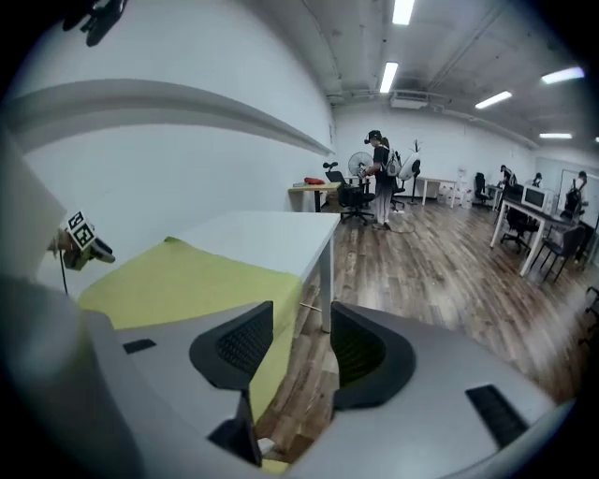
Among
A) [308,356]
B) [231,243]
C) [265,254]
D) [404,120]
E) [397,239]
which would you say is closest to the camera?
[265,254]

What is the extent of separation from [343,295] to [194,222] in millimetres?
1213

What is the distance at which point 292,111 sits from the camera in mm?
1394

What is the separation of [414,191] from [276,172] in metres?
3.785

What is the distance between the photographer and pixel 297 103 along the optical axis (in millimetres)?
1476

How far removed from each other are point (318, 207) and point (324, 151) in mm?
2244

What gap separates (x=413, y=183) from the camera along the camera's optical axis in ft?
11.452

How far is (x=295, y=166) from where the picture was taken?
193.9 centimetres

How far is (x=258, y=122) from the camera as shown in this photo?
1117mm

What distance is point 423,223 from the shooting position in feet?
6.928

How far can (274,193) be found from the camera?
5.022 ft

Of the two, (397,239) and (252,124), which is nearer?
(252,124)

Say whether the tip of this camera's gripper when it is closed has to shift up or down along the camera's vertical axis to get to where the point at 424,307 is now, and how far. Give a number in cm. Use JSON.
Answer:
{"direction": "down", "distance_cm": 51.5}

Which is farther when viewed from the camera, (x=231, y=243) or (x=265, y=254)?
(x=231, y=243)

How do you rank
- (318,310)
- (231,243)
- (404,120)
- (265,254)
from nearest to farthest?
1. (265,254)
2. (231,243)
3. (318,310)
4. (404,120)

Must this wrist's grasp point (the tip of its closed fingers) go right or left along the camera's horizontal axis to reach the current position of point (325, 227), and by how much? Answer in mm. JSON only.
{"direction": "right", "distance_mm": 73}

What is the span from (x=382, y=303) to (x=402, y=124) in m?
5.040

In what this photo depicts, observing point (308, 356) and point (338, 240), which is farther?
point (338, 240)

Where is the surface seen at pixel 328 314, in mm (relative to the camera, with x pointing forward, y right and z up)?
(755, 145, -476)

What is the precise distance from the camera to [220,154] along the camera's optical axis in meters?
0.836

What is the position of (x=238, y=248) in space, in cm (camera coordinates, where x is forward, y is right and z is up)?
(34.8, -17.0, -3.8)

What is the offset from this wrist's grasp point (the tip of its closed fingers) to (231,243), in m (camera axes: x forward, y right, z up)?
(0.269, -0.197, 0.025)

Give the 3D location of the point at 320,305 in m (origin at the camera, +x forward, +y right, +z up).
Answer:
(1.020, 0.134, -0.556)

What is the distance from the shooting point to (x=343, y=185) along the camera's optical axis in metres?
2.428

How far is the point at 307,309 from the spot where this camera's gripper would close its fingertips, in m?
1.041

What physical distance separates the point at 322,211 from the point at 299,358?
109.18 inches

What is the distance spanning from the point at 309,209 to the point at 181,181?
216.8 centimetres
